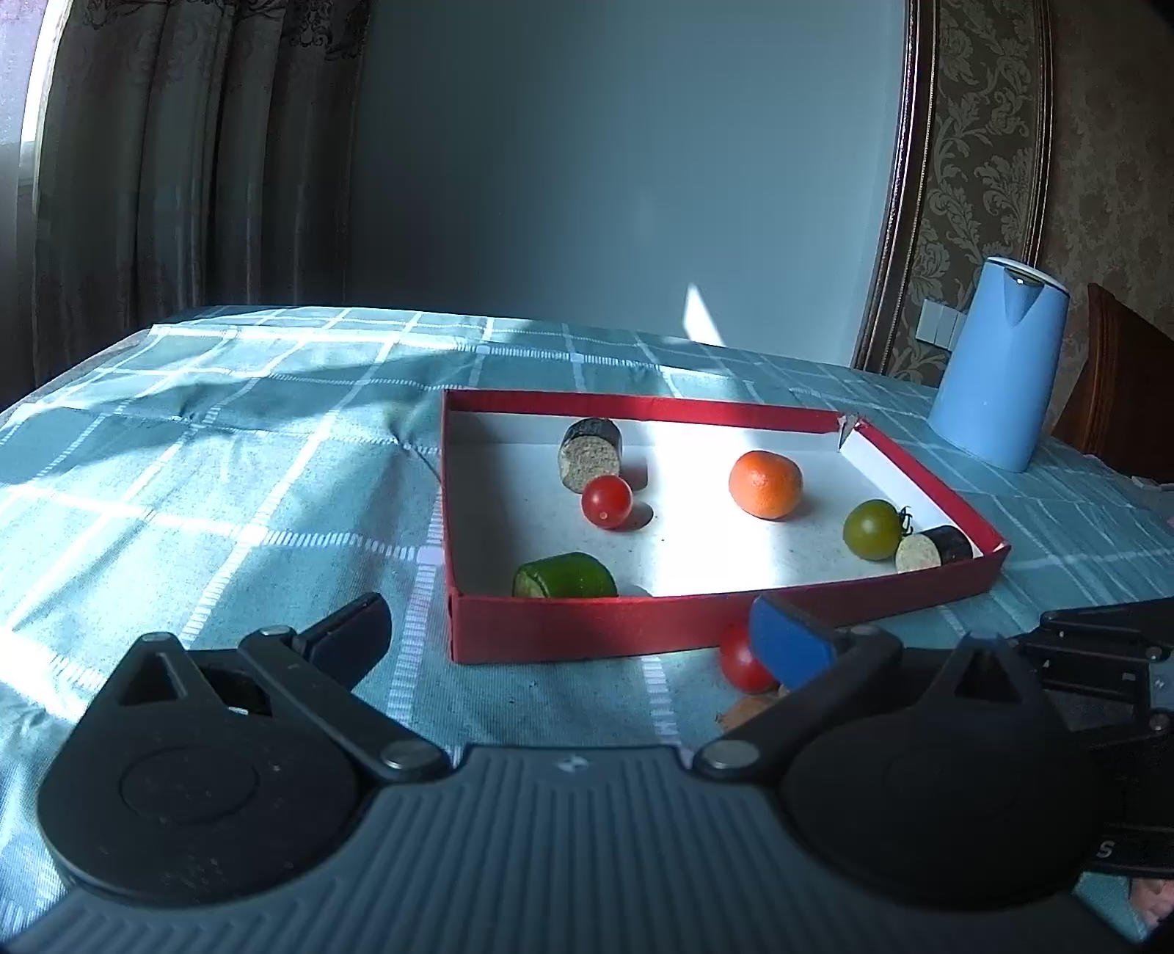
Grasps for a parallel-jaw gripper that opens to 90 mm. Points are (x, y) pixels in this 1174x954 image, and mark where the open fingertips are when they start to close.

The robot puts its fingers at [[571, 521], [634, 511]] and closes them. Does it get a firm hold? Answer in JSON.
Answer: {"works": true}

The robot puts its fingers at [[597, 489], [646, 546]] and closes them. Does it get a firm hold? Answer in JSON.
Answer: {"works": false, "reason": "blocked"}

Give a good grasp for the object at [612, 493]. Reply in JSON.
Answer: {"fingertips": [[539, 525], [663, 511]]}

